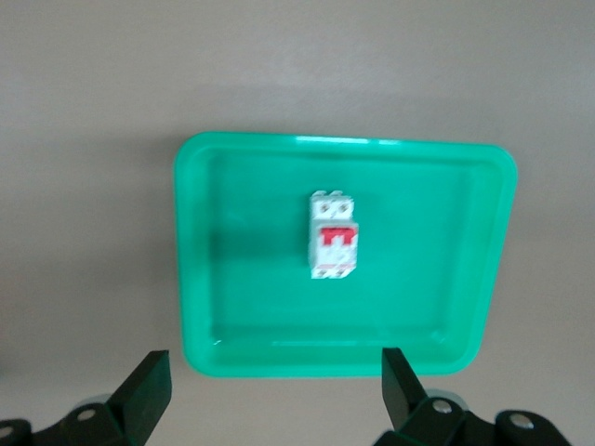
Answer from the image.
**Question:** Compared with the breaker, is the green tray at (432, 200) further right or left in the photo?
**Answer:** Right

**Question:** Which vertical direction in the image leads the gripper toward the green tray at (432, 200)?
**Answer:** Up

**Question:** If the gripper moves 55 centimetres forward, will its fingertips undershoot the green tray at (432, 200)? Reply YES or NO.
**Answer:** NO

